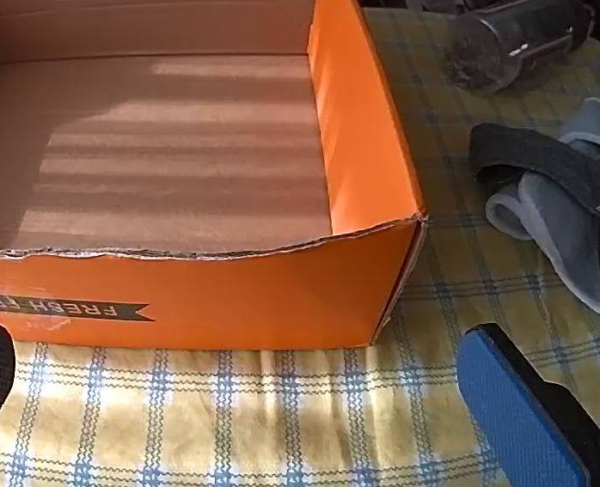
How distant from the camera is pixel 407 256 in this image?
189 mm

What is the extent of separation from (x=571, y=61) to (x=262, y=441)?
446 mm

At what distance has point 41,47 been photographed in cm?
35.1

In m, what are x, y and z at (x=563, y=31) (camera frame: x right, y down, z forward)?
(0.232, -0.171, 0.389)

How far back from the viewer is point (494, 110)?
379 millimetres

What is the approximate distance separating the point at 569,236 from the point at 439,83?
174 mm

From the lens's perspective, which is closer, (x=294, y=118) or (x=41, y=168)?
(x=41, y=168)

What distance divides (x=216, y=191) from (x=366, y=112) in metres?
0.104

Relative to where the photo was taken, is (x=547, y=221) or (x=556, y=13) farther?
(x=556, y=13)

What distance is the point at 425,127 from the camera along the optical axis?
1.168ft

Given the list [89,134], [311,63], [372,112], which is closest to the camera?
[372,112]

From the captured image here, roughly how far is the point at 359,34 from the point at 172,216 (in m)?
0.138

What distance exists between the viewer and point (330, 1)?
302 mm

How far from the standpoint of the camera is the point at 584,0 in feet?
2.638

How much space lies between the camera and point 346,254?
176 millimetres

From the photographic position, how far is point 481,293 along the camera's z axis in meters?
0.277

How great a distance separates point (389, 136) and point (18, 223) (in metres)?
0.205

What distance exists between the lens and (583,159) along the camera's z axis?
309mm

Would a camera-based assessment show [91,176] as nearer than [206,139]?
Yes

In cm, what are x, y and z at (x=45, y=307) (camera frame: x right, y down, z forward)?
(-9.9, 2.7, 19.2)

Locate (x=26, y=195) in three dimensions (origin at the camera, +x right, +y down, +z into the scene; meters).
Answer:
(-0.159, -0.025, 0.279)

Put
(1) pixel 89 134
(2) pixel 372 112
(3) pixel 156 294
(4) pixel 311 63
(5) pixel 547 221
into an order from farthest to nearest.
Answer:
(4) pixel 311 63
(1) pixel 89 134
(5) pixel 547 221
(2) pixel 372 112
(3) pixel 156 294

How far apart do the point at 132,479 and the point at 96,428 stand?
0.093ft
